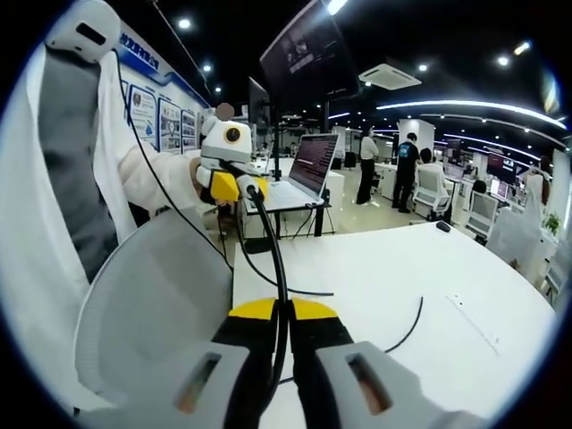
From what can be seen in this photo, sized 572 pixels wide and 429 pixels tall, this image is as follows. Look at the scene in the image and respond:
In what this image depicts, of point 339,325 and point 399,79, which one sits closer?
point 339,325

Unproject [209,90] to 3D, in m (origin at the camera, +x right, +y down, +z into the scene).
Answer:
(-1.786, -2.936, 3.459)

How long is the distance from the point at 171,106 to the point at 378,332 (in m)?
3.338

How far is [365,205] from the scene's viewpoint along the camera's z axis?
11.159ft

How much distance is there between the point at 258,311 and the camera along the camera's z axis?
88mm

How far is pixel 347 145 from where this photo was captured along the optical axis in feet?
17.616

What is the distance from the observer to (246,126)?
10.47 inches

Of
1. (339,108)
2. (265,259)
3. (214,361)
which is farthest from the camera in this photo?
(339,108)

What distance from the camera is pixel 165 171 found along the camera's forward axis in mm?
297

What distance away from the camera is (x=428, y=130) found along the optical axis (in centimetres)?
429.6

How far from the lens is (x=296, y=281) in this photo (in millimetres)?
488

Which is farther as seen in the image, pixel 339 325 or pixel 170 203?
pixel 170 203

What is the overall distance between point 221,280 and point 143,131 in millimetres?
2179

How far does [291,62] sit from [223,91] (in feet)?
14.507

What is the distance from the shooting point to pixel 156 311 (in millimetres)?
208

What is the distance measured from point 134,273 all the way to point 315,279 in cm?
43.3

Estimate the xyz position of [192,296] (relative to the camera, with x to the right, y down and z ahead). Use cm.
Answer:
(-18.0, 15.6, 30.9)

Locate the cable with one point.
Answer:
[283,284]
